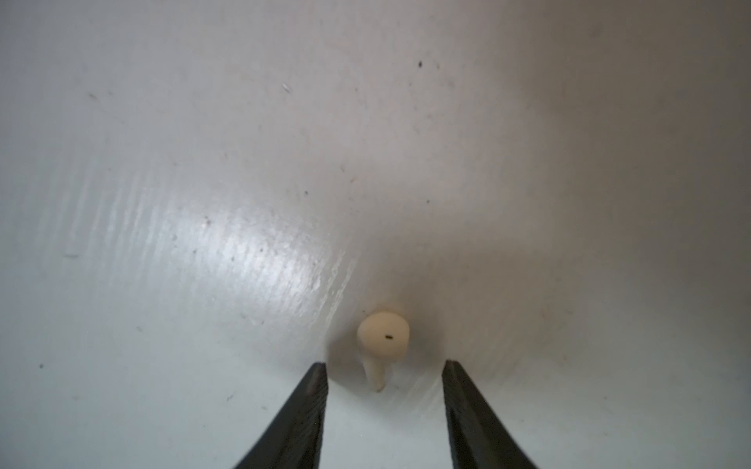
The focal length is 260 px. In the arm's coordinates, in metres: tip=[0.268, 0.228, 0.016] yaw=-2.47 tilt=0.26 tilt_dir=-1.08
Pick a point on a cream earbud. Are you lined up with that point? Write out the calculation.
Cream earbud: pixel (383, 339)
Where the gripper would land: (381, 369)
Offset right in the image ≈ 0.001 m
Offset up in the image ≈ 0.012 m
Image right, in the arm's axes = (cos(yaw), sin(yaw)) = (cos(-2.47), sin(-2.47)) = (-0.783, -0.622)
Image up, in the arm's axes = (-sin(yaw), cos(yaw)) = (0.622, -0.783)
Move = offset right · image right + offset up · image up = 0.001 · (-0.783, -0.622) + 0.012 · (0.622, -0.783) = (0.007, -0.010) m
Goal = tip + move = (0.268, 0.228) + (0.007, -0.010) = (0.275, 0.218) m
Length of the move = √(0.007² + (-0.010)²) = 0.012 m
Lined up (within 0.02 m)? 0.012 < 0.02, so yes
